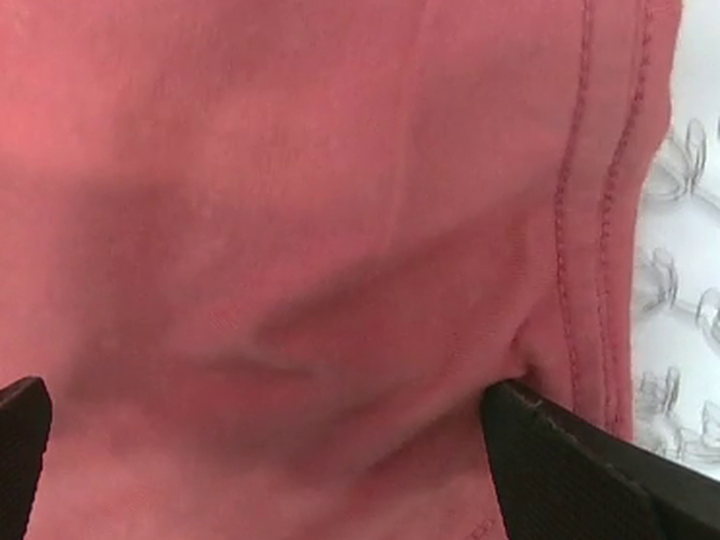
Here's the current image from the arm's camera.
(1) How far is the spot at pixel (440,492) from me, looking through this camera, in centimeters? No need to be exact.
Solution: 16 cm
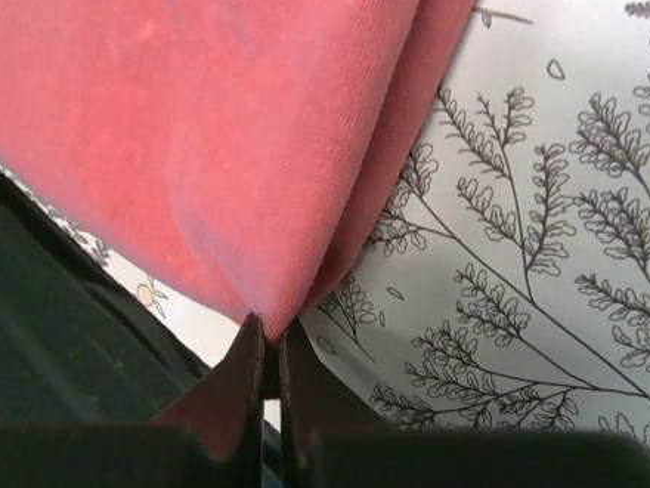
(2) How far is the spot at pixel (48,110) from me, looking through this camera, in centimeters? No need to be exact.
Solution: 18 cm
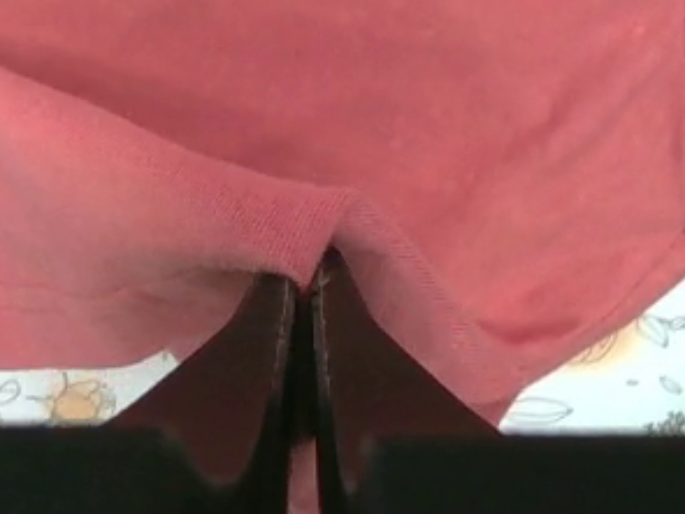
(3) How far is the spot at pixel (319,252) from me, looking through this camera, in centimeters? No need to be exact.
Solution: 14 cm
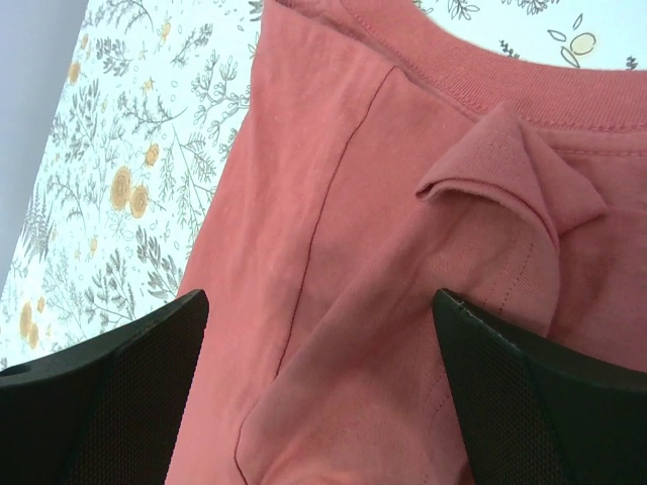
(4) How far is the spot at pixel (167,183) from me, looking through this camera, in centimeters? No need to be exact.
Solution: 30 cm
